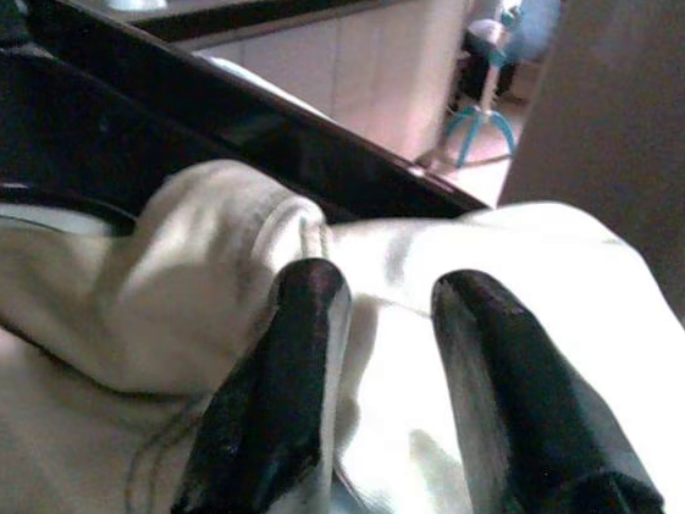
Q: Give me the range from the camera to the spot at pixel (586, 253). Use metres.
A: It's 0.157m away.
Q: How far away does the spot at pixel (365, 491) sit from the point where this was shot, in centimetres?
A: The camera is 10.2cm from the spot at pixel (365, 491).
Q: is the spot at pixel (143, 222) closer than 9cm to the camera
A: no
